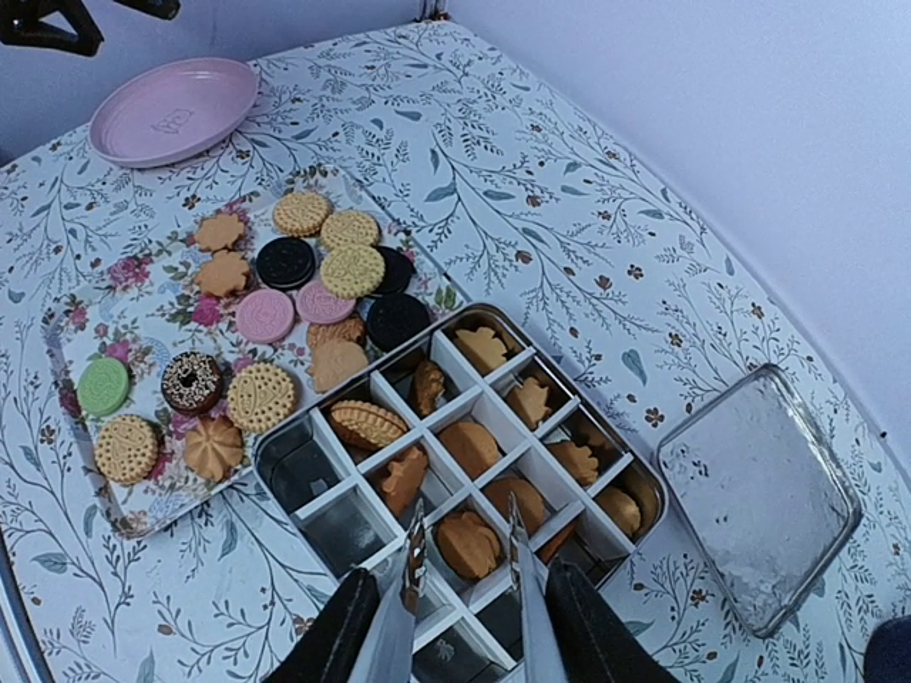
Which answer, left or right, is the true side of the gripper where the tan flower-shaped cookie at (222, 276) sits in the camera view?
left
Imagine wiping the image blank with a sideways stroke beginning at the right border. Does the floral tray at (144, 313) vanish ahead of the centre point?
no
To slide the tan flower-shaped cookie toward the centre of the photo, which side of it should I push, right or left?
left
